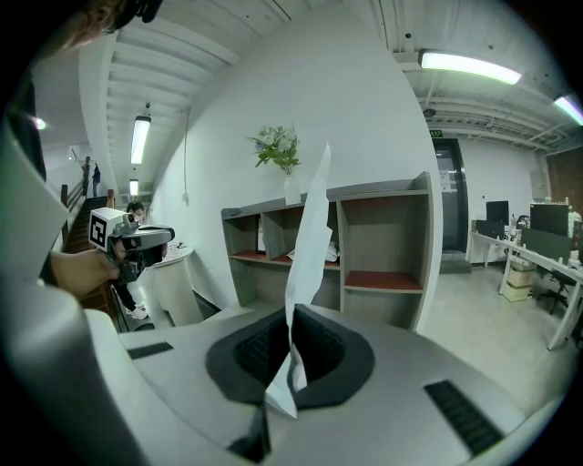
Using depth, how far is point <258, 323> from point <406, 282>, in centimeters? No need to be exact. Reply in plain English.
Taking depth into account, point <258, 323> and point <406, 282> are 49 centimeters apart.
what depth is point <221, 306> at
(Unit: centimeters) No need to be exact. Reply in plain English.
From the viewpoint of this photo, point <221, 306> is 125 centimeters away.
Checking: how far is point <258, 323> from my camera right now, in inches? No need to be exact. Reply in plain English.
Relative to the camera, point <258, 323> sits at a depth of 3 inches.
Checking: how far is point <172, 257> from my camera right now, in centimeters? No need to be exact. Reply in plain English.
The distance from the camera to point <172, 257> is 90 centimeters.
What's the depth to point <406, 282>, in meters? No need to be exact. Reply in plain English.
The estimated depth of point <406, 282> from the camera is 0.36 meters.
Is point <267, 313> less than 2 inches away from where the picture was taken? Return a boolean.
False
